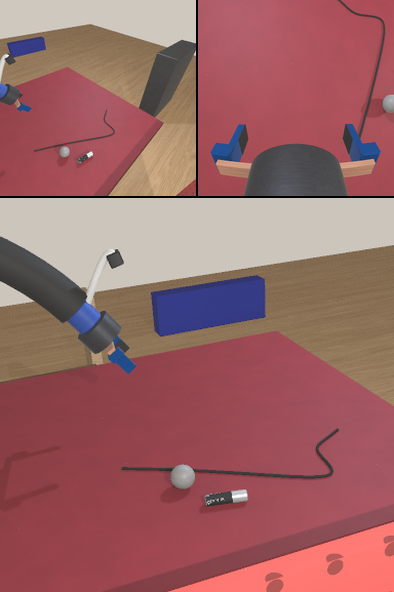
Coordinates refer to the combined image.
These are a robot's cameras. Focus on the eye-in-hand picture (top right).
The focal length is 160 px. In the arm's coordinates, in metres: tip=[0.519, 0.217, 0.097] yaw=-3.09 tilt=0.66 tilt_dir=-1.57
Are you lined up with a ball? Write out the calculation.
Ball: at (391, 103)
Where the gripper would land if it went straight down: (292, 132)
Error right in the image ≈ 0.202 m
Error up in the image ≈ 0.047 m
Image right, in the arm's axes = (cos(yaw), sin(yaw)) = (cos(-3.09), sin(-3.09)) = (-0.999, -0.052)
Image up, in the arm's axes = (-sin(yaw), cos(yaw)) = (0.052, -0.999)
Move = error right × image right + error up × image up = 0.202 × (-0.999, -0.052) + 0.047 × (0.052, -0.999) = (-0.199, -0.057) m
Target = tip + move = (0.519, 0.217) + (-0.199, -0.057) = (0.320, 0.160) m
Distance to move = √((-0.199)² + (-0.057)²) = 0.207 m
Lined up (within 0.02 m)? 0.207 ≥ 0.02, so no
